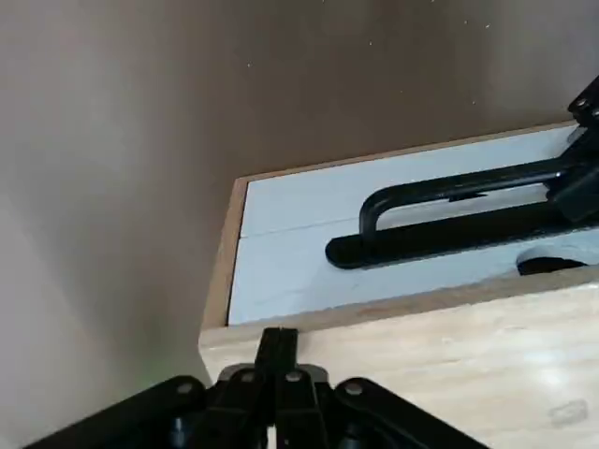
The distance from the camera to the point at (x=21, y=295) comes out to 39 cm.
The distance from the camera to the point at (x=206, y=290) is 40 cm.
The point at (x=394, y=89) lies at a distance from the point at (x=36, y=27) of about 28 cm.
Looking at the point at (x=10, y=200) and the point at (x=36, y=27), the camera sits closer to the point at (x=36, y=27).
